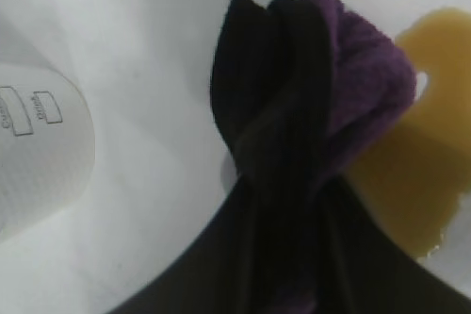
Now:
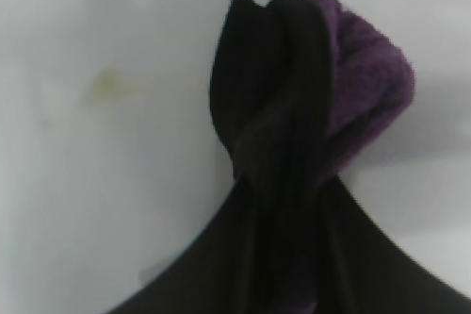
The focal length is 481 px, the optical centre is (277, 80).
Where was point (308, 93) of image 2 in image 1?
moved
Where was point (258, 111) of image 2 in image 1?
moved
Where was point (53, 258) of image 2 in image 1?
hidden
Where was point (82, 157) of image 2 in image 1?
hidden
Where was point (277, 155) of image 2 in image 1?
moved
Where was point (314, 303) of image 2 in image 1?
on the gripper
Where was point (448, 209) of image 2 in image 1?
out of view
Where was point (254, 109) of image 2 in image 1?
moved
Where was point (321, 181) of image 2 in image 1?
on the gripper
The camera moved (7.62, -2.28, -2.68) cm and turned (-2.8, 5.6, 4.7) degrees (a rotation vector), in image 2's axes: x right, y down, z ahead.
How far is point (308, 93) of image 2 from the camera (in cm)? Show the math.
Match in image 1: it moved, so can't triangulate
Depth ~ 10.2 cm
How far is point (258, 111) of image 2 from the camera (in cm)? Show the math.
Match in image 1: it moved, so can't triangulate
Depth ~ 10.7 cm
